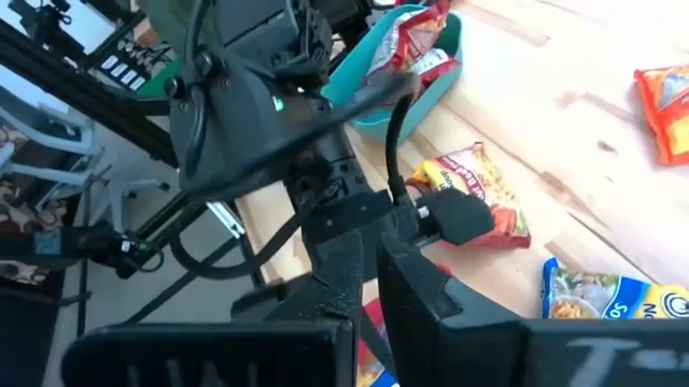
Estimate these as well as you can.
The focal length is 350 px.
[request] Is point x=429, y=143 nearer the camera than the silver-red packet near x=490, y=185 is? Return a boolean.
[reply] false
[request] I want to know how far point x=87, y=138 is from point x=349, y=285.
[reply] The vector from point x=87, y=138 to point x=349, y=285 has a length of 2463 mm.
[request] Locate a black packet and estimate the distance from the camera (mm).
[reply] No black packet in view, so I can't say.
